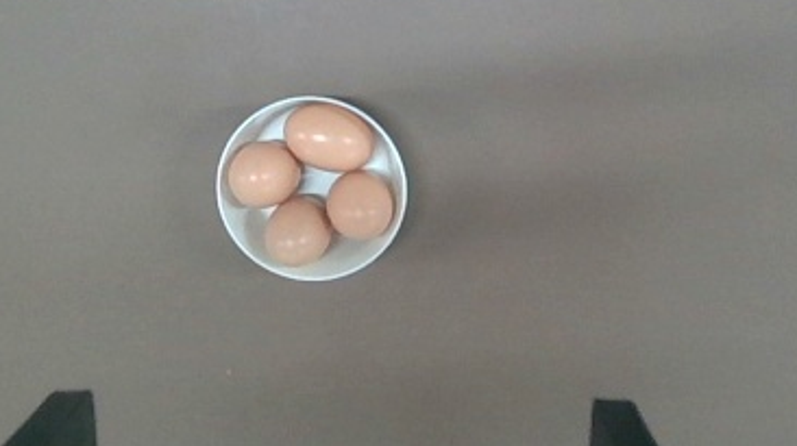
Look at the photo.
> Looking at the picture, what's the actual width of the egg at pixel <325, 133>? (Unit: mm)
54mm
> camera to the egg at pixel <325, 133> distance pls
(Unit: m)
0.523m
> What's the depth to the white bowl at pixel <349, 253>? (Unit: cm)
54.8cm
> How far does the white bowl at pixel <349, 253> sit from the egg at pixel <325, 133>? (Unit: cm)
8.3cm
